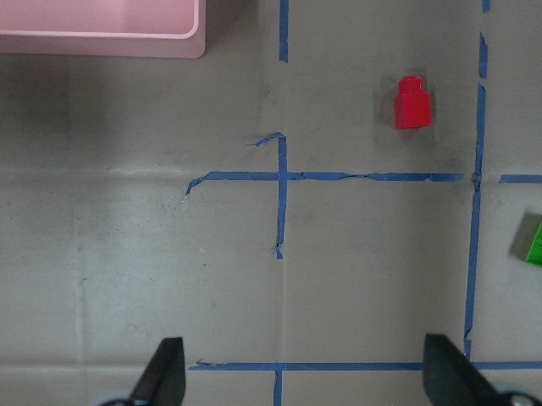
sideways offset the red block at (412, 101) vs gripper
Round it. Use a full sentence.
The side offset from the fingertips to the red block at (412, 101) works out to 0.14 m to the right.
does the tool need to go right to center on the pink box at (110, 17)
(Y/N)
N
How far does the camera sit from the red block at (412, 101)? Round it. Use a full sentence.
Relative to the camera, the red block at (412, 101) sits at a depth of 0.44 m.
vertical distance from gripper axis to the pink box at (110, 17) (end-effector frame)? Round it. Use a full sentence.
The gripper's vertical error to the pink box at (110, 17), expressed in its own frame, is 0.24 m up.
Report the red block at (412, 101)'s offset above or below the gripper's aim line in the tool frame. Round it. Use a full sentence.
In the tool frame, the up-or-down offset from the tool line to the red block at (412, 101) is 0.14 m up.
